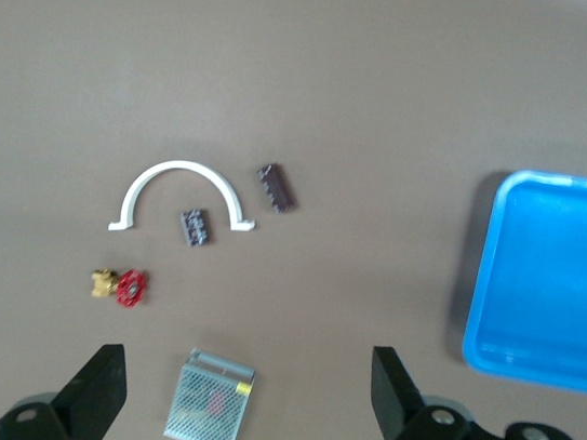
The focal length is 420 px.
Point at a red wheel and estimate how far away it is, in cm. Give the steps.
Position in the image: (131, 288)
Opposite edges: (123, 306), (137, 271)
Size in pixels = √((137 - 123)² + (306 - 271)²) = 38 px
Real size ≈ 5.0 cm
Depth = focal length × real size / size in pixels = 420 × 5.0 / 38 = 55.3 cm
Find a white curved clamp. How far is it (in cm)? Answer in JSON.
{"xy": [239, 225], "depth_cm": 55.5}
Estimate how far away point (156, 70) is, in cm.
56.8
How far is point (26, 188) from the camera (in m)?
0.61
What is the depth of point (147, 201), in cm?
59.0
